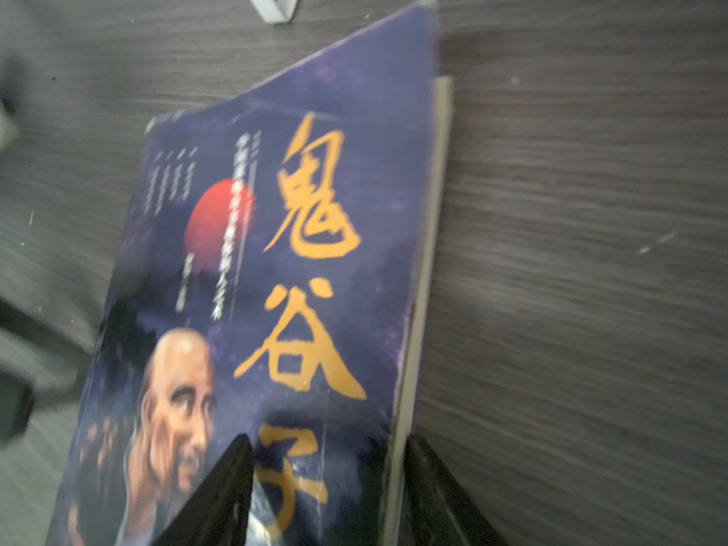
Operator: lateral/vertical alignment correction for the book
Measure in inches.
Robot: left 0.8 inches, up 1.0 inches
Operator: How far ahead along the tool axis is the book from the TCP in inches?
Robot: about 1.0 inches
